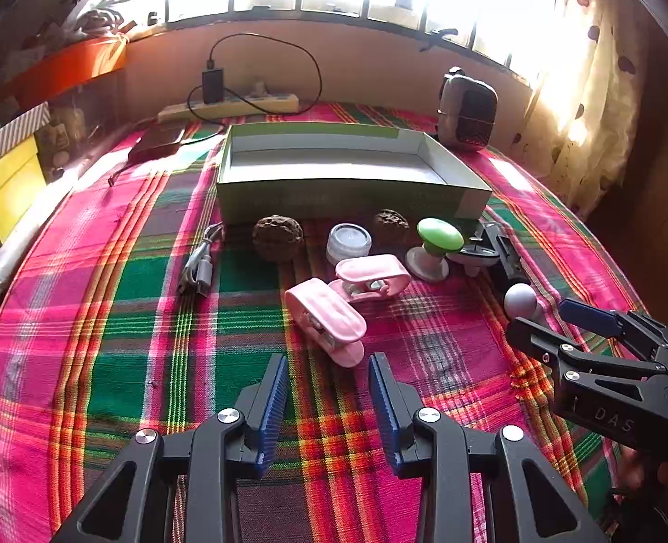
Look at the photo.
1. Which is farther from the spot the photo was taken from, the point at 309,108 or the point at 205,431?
Comparing the point at 205,431 and the point at 309,108, the more distant object is the point at 309,108.
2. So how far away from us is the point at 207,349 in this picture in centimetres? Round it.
The distance between the camera and the point at 207,349 comes out to 13 centimeters.
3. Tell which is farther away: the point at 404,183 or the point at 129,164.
Ranking the point at 404,183 and the point at 129,164 by depth, the farther comes out as the point at 129,164.
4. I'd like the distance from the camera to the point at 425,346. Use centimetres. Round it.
The camera is separated from the point at 425,346 by 15 centimeters.
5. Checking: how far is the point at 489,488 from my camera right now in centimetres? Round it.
The camera is separated from the point at 489,488 by 5 centimeters.
